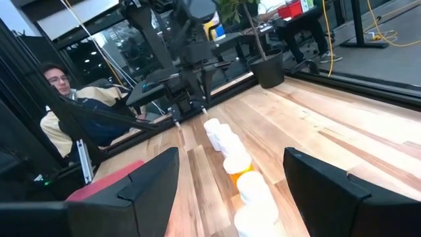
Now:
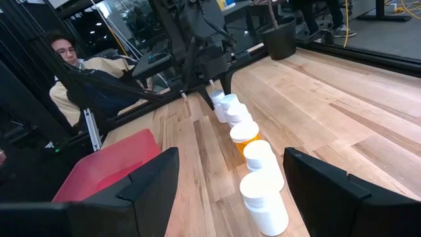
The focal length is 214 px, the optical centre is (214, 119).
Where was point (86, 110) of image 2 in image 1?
[79, 141]
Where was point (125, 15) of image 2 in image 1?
[120, 44]
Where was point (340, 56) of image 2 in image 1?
[325, 85]
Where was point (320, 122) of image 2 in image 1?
[311, 150]
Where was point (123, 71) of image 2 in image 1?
[116, 99]
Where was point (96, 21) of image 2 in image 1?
[91, 50]
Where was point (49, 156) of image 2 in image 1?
[37, 189]
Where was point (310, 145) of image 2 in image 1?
hidden
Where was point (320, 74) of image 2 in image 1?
[307, 102]
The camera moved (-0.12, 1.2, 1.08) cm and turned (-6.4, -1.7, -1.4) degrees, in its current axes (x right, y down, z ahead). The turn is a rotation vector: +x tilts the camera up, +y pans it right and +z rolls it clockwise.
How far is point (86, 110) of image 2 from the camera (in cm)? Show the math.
Same point in image 1: (79, 141)
Lens distortion: small
With the camera's turn undone = (79, 141) rotated by (6.4, 1.7, 1.4) degrees = (88, 114)
Parallax in y = 114 - 110 = 4 px, too small to triangulate
Estimated depth: about 71.6 cm
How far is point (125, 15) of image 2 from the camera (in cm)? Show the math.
Same point in image 1: (120, 44)
Lens distortion: small
With the camera's turn undone = (120, 44) rotated by (6.4, 1.7, 1.4) degrees = (125, 15)
Parallax in x = 125 - 125 = 0 px, too small to triangulate
Estimated depth: about 325.9 cm
